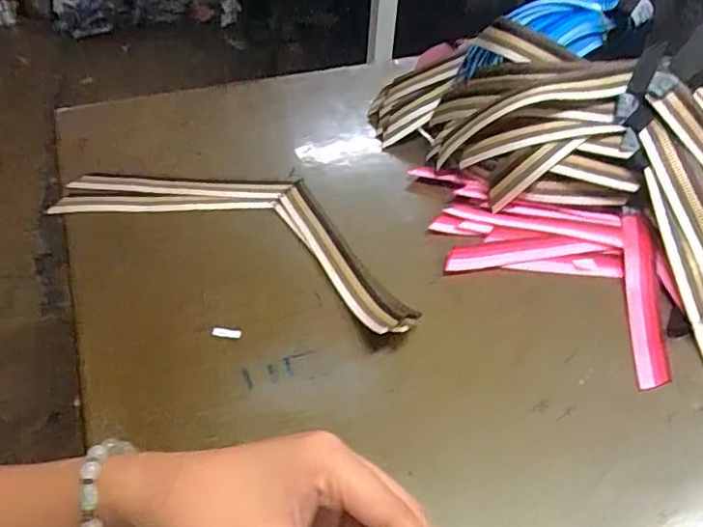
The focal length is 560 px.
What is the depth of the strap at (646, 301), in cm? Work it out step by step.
Edges: (631, 213), (655, 388)
Actual size ≈ 13.8 cm
Size in the image = √((655 - 631)² + (388 - 213)²) = 177 px
Depth = focal length × actual size / size in the image = 560 × 13.8 / 177 = 43.7 cm
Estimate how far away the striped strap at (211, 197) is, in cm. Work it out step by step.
Edges: (64, 185), (421, 315)
Actual size ≈ 33.3 cm
Size in the image = √((421 - 64)² + (315 - 185)²) = 380 px
Depth = focal length × actual size / size in the image = 560 × 33.3 / 380 = 49.1 cm
